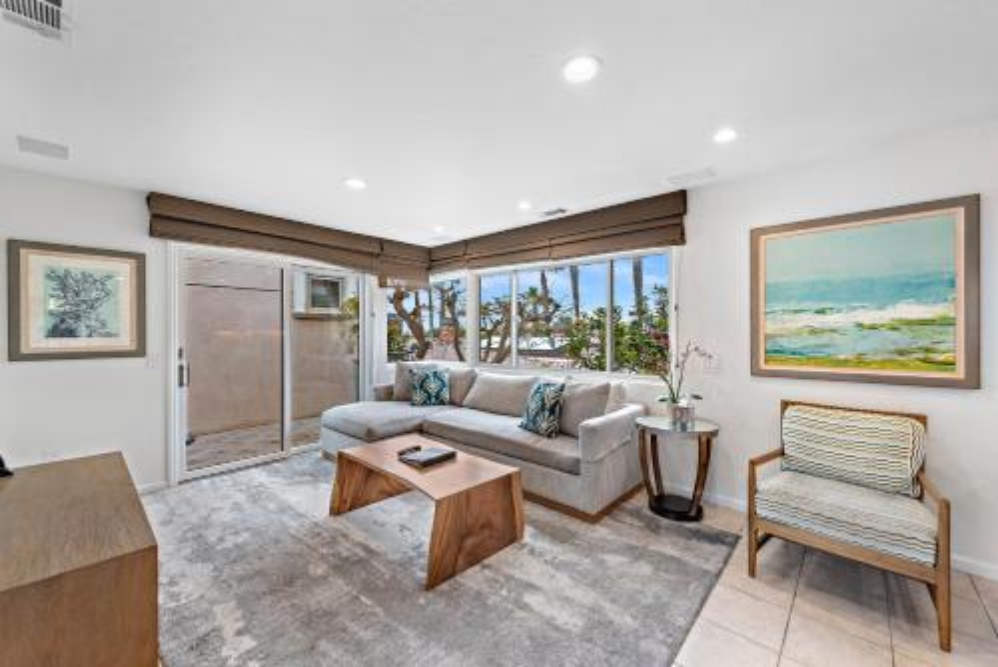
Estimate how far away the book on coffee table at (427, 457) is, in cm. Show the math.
Edges: (399, 460), (456, 453)
True span ≈ 36.8 cm
Apparent span = √((456 - 399)² + (460 - 453)²) = 57 px
Focal length ≈ 420 px
Distance = focal length × true span / apparent span = 420 × 36.8 / 57 = 271.2 cm
